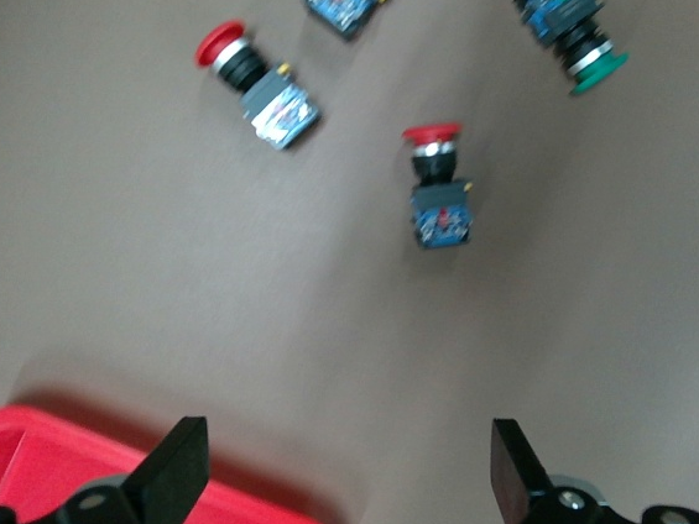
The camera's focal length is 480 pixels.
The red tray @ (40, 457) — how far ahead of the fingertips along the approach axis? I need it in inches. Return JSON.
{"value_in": 6.5}
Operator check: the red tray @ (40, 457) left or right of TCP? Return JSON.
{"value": "left"}
